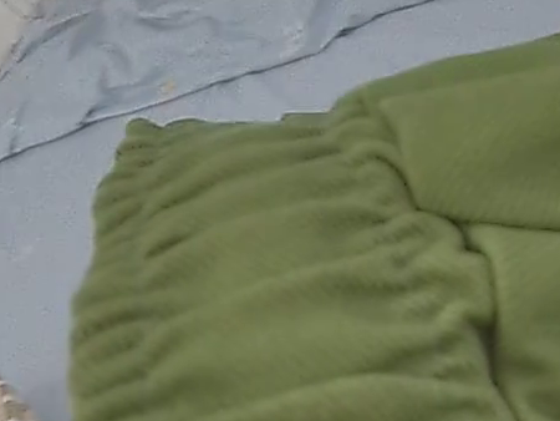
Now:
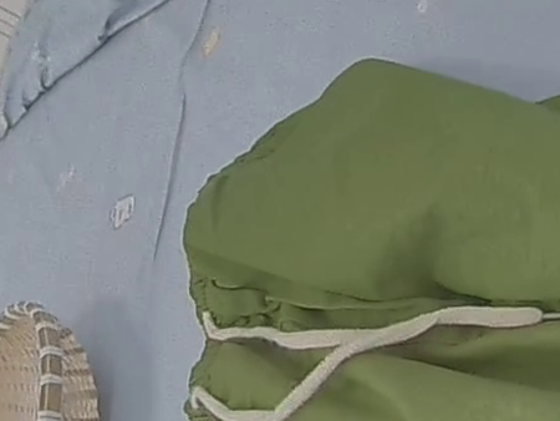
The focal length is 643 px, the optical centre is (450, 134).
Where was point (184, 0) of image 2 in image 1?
[169, 112]
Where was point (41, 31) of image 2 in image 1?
[19, 100]
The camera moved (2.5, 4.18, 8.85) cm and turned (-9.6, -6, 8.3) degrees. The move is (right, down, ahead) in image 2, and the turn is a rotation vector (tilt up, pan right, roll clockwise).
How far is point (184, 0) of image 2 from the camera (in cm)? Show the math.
Same point in image 1: (169, 112)
Lens distortion: too large to triangulate
Depth by eye ~ 70.9 cm
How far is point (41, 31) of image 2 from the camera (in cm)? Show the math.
Same point in image 1: (19, 100)
Lens distortion: too large to triangulate
Depth by eye ~ 93.8 cm
